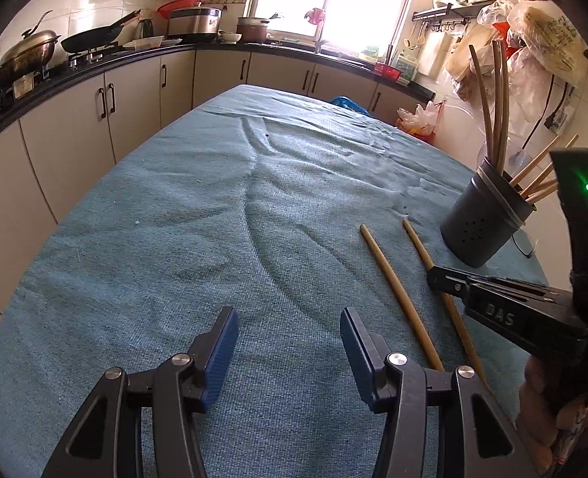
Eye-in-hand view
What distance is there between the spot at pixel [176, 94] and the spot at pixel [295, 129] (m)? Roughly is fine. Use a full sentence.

The real-world distance between the spot at pixel [176, 94] and the spot at pixel [295, 129] is approximately 1.21 meters.

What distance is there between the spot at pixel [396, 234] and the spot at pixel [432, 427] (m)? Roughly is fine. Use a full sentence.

The real-world distance between the spot at pixel [396, 234] and the spot at pixel [432, 427] is approximately 0.17 meters.

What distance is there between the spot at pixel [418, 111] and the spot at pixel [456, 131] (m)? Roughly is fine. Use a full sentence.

The real-world distance between the spot at pixel [418, 111] and the spot at pixel [456, 131] is approximately 0.23 meters.

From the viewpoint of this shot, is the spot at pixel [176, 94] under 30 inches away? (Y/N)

N

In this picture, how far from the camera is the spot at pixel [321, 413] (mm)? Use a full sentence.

Measured from the camera, the spot at pixel [321, 413] is 98 millimeters away.

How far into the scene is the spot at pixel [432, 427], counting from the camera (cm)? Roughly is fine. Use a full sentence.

The distance from the camera to the spot at pixel [432, 427] is 10 centimeters.

